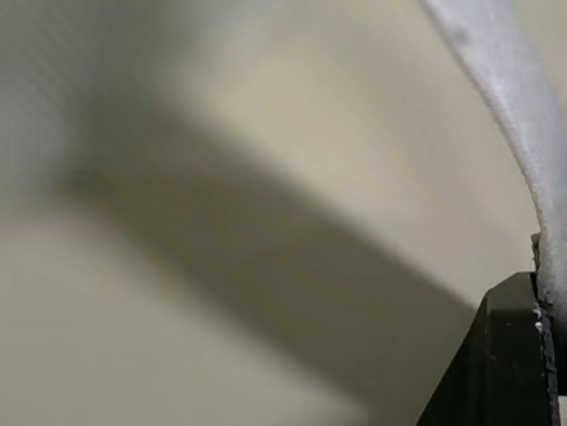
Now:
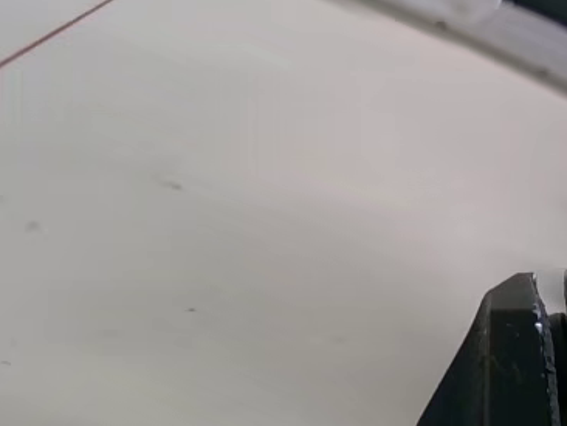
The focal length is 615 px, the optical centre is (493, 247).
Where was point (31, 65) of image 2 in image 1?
out of view
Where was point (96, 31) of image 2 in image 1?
out of view
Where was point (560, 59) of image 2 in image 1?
out of view
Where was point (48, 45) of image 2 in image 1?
out of view
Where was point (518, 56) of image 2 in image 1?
out of view
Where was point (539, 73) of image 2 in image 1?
out of view
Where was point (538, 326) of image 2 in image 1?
on the gripper
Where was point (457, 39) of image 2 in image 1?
out of view
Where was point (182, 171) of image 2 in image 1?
out of view
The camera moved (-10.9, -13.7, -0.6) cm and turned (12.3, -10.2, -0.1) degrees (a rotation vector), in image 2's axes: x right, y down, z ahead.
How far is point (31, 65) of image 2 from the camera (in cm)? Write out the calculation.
In image 1: out of view, so can't triangulate
Depth ≈ 19.7 cm
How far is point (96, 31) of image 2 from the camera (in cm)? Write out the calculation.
In image 1: out of view, so can't triangulate
Depth ≈ 21.7 cm
